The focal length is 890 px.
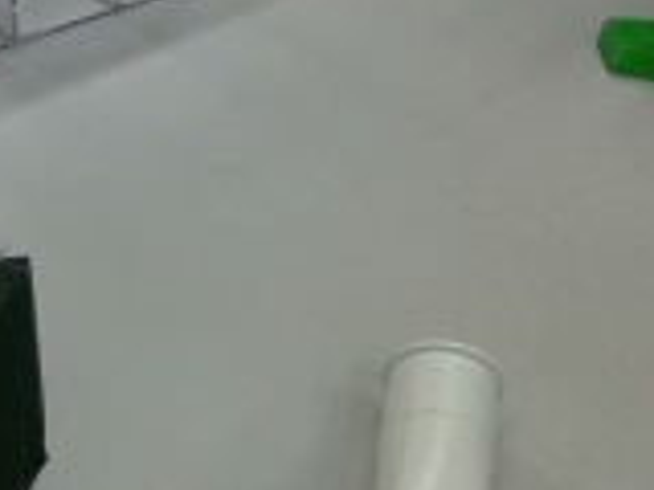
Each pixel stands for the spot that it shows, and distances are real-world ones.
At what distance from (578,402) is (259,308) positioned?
0.082 m

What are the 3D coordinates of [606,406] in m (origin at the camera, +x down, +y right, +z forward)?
(0.040, 0.069, 0.221)

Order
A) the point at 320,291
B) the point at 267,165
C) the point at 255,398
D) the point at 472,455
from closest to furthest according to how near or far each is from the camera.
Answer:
the point at 472,455 → the point at 255,398 → the point at 320,291 → the point at 267,165

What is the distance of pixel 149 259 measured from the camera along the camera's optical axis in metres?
0.222

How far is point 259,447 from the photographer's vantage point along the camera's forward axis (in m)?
0.190

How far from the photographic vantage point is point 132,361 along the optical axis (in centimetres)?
19.9

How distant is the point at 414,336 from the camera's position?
22.4cm

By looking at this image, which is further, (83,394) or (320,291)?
(320,291)

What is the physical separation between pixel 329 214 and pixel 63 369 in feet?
0.294

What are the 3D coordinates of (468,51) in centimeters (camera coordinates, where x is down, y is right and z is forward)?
(-7.3, 5.2, 33.5)

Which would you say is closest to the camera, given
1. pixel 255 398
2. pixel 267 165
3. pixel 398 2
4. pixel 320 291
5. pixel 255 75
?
pixel 255 398

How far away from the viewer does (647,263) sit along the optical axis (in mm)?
266

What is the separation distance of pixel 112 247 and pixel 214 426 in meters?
0.058

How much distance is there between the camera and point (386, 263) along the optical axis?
0.241 m

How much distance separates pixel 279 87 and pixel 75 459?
5.98 inches

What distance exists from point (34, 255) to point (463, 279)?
4.45 inches

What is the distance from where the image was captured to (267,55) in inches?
11.97

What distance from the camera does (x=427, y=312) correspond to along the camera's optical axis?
9.08 inches

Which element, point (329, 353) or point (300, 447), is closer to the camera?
point (300, 447)

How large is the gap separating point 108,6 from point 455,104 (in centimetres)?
12.3

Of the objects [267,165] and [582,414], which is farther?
[267,165]

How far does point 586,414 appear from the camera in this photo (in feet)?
0.716

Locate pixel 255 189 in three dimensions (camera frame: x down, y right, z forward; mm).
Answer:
(-16, -21, 252)
